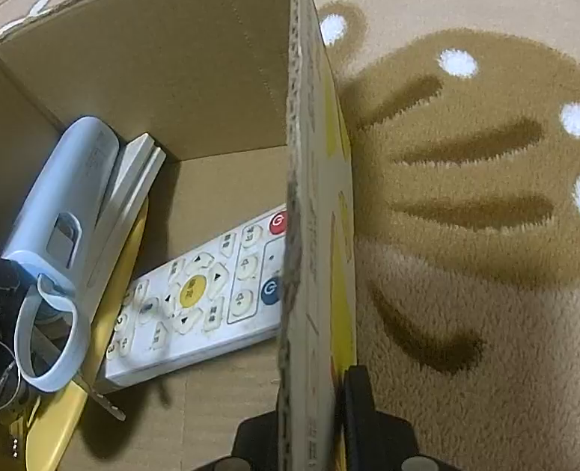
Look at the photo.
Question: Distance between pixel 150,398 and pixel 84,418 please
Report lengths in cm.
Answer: 4

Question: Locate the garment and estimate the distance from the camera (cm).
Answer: no garment in this image

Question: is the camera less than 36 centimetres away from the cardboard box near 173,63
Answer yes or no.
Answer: yes

